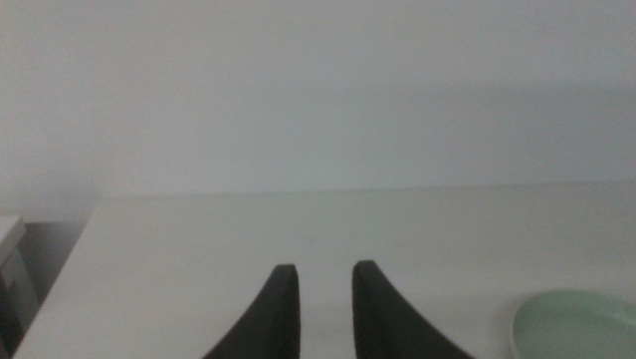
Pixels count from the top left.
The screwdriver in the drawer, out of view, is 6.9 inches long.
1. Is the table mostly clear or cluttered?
Mostly clear
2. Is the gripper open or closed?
Open
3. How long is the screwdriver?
6.9 inches
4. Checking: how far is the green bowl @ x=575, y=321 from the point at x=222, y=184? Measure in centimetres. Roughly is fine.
around 46 cm
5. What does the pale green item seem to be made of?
Possibly plastic, but it's hard to tell
